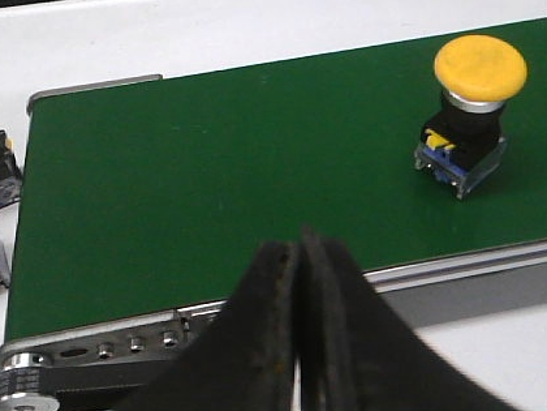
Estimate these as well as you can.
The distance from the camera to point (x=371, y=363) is 3.0 inches.
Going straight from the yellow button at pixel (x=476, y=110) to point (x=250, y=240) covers 4.8 inches.
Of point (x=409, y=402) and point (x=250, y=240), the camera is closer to point (x=409, y=402).
